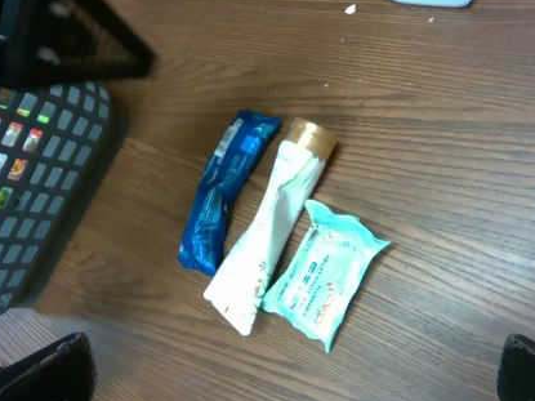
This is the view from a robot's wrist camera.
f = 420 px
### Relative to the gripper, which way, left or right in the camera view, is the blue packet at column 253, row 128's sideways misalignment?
left

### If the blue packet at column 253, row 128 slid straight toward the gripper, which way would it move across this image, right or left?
right

